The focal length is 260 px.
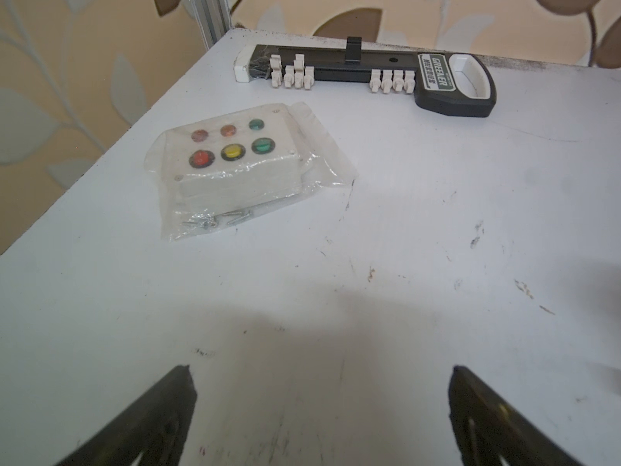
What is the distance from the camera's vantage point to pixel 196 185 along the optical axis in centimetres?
17.6

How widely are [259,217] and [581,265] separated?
0.730 feet

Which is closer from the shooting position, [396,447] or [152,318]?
[396,447]

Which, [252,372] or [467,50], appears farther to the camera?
[467,50]

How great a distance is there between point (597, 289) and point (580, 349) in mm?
44

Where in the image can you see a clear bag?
(239,168)

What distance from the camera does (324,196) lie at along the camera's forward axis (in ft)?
0.68

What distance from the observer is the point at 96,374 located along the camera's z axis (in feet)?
0.48

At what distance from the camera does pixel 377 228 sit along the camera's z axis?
0.19 m

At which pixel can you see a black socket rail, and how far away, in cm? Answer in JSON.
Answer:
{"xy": [365, 73], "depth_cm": 28.2}

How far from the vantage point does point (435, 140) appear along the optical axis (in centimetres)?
23.7

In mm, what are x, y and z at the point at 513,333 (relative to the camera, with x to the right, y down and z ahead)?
(117, 54, 145)

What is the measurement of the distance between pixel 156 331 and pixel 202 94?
0.24 metres

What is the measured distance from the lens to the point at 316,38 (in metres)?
0.38

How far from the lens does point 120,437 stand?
66 millimetres

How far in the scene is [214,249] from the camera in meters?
0.18

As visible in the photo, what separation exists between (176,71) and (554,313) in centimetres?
47.6

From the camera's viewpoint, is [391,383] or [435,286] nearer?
[391,383]

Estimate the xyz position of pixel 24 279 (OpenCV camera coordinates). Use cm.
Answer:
(-18.8, 2.9, 17.9)
